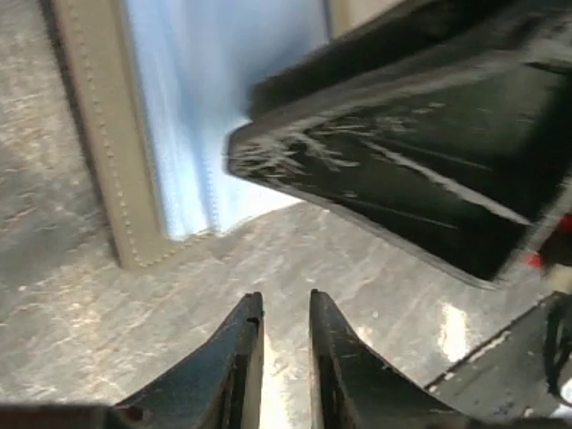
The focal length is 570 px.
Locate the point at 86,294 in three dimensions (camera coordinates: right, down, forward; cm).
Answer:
(-5.8, 2.3, 16.6)

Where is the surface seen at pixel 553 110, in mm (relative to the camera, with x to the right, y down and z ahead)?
(59, -23, 126)

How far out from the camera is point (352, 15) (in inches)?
7.72

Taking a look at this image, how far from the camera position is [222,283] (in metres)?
0.198

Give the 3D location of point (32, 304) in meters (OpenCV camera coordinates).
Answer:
(-0.070, 0.025, 0.157)

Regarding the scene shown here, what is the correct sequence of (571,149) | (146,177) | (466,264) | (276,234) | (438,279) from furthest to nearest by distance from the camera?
(438,279) → (276,234) → (146,177) → (466,264) → (571,149)

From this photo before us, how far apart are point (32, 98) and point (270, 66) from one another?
70 mm

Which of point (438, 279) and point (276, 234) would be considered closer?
point (276, 234)

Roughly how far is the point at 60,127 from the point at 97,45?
0.023 meters

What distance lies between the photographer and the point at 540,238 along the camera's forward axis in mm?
133

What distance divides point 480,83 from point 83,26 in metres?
0.099

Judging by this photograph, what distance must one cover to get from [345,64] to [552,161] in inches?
2.41

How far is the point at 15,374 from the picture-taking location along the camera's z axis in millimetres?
158

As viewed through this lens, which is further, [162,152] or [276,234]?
[276,234]

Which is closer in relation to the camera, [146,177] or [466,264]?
[466,264]

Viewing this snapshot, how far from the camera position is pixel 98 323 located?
17.1cm

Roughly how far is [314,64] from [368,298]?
0.126 m

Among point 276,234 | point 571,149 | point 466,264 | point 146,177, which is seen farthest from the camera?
point 276,234

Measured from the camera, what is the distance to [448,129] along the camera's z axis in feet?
0.443

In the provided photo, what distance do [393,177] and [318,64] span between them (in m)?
0.039

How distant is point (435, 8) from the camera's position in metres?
0.146

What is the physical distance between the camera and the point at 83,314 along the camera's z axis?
16.7 centimetres

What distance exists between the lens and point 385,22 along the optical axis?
5.98 inches
